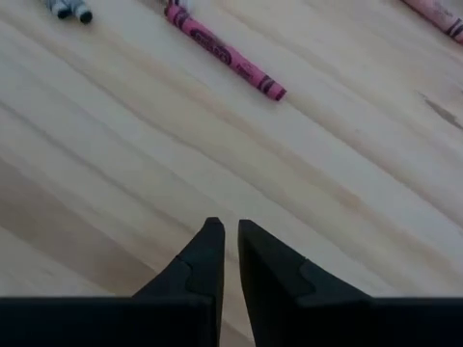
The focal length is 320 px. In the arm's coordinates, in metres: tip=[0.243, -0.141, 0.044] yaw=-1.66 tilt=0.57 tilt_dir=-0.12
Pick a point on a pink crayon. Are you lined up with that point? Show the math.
Pink crayon: pixel (177, 15)
Spot straight below the gripper: (223, 233)
Offset right in the image: about -0.025 m
Offset up in the image: about 0.120 m
Image right, in the arm's axes = (cos(yaw), sin(yaw)) = (cos(-1.66), sin(-1.66)) = (-0.089, -0.996)
Image up, in the arm's axes = (-sin(yaw), cos(yaw)) = (0.996, -0.089)
Move = offset right * image right + offset up * image up = -0.025 * (-0.089, -0.996) + 0.120 * (0.996, -0.089) = (0.122, 0.014) m
Target = tip + move = (0.243, -0.141) + (0.122, 0.014) = (0.365, -0.127) m
Distance to move = sqrt(0.122^2 + 0.014^2) = 0.123 m
Lined up (within 0.02 m)? 0.123 >= 0.02, so no
